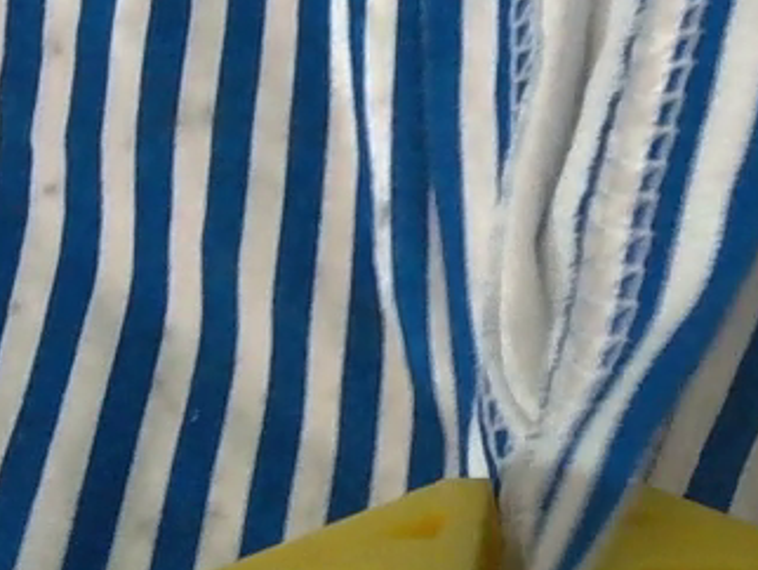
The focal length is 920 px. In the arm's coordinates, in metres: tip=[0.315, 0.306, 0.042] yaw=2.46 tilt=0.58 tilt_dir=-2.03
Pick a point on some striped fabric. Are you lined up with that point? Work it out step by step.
Striped fabric: pixel (361, 50)
Where the gripper would land: (524, 516)
Offset right in the image ≈ -0.023 m
Offset up in the image ≈ 0.054 m
Image right, in the arm's axes = (cos(yaw), sin(yaw)) = (cos(2.46), sin(2.46)) = (-0.777, 0.630)
Image up, in the arm's axes = (-sin(yaw), cos(yaw)) = (-0.630, -0.777)
Move = offset right × image right + offset up × image up = -0.023 × (-0.777, 0.630) + 0.054 × (-0.630, -0.777) = (-0.016, -0.056) m
Goal = tip + move = (0.315, 0.306) + (-0.016, -0.056) = (0.299, 0.250) m
Distance to move = √((-0.016)² + (-0.056)²) = 0.058 m
Lined up (within 0.02 m)? 0.058 ≥ 0.02, so no
